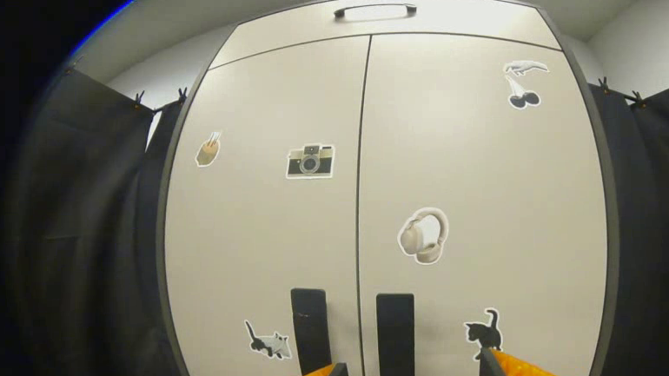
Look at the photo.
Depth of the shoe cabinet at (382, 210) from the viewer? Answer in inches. 10.2 in
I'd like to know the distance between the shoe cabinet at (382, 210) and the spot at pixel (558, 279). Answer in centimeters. 19.5 cm
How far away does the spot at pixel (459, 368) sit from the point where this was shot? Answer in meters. 0.195 m
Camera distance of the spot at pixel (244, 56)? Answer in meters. 0.389 m
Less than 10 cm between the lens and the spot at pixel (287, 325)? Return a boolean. false
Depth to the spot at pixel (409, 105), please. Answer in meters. 0.284 m
